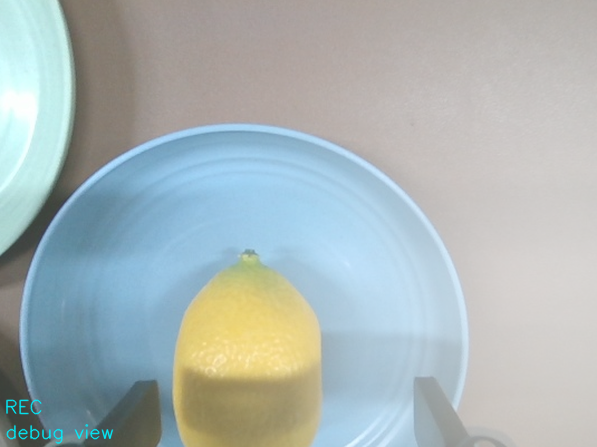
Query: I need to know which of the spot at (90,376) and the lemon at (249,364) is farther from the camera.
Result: the spot at (90,376)
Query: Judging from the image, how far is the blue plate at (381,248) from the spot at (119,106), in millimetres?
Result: 137 millimetres
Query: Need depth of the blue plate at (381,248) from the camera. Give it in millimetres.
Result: 194 millimetres
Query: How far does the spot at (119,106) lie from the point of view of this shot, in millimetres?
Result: 203 millimetres
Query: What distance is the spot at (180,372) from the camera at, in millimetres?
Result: 161 millimetres
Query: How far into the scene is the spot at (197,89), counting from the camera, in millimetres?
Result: 200 millimetres
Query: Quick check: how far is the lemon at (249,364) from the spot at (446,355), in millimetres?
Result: 93 millimetres
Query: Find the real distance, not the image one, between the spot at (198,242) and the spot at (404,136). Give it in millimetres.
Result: 107 millimetres
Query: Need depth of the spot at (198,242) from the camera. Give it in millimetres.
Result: 203 millimetres
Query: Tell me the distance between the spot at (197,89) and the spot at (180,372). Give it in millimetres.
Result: 123 millimetres
